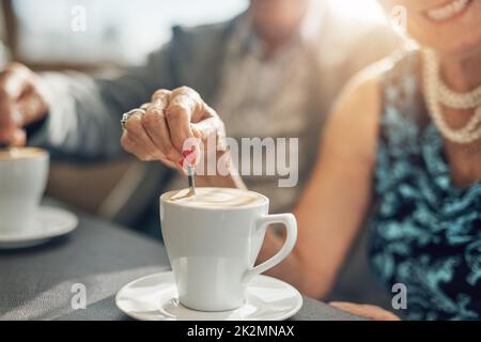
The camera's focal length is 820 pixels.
Can you estimate how long the white saucer located at (169,308) is?
15.0 cm

Camera-to-white coffee cup located at (219,247) range?
62.8 cm

To grasp the white coffee cup located at (219,247), what opening width is needed?
10.1 cm

Work out how far the white saucer located at (169,308) is from the camera's viewpoint.
64.9 cm

